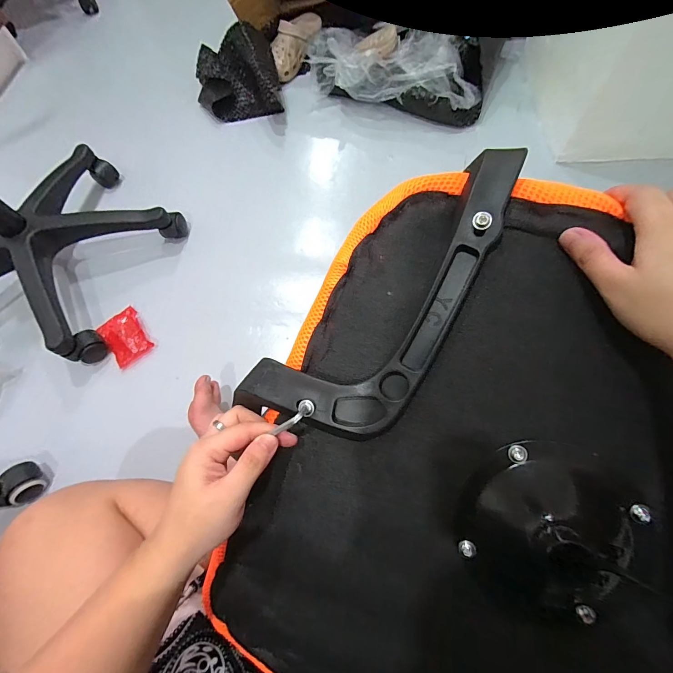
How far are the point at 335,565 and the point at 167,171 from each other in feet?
2.909

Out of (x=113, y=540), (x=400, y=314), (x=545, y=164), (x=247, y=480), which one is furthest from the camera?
(x=545, y=164)

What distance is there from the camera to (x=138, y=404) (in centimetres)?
60.3

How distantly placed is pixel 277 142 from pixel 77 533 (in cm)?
86.4

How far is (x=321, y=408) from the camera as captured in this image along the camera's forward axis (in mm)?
277

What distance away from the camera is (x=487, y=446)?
0.855ft

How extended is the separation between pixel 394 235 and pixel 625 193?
0.513ft

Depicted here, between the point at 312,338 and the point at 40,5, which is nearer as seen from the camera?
the point at 312,338

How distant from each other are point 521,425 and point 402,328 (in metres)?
0.113

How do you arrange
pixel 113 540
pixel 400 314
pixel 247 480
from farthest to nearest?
1. pixel 113 540
2. pixel 400 314
3. pixel 247 480

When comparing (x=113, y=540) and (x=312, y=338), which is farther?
(x=113, y=540)

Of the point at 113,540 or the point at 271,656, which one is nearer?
the point at 271,656

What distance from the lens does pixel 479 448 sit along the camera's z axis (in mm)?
262

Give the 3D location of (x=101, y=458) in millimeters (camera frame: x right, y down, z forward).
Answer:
(-385, 200, 569)

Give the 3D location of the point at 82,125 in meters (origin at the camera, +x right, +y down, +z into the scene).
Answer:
(-0.628, -0.522, 0.857)

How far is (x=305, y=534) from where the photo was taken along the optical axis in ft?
0.976

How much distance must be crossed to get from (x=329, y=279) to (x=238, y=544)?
0.807 ft

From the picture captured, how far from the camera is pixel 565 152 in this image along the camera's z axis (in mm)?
779

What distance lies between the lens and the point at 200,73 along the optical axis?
35.96 inches

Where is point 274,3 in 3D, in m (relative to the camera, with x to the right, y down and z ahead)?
(-0.168, -0.906, 0.945)

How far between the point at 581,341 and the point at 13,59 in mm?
1623

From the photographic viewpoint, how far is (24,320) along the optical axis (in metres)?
0.700

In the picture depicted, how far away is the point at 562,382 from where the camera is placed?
0.828 ft
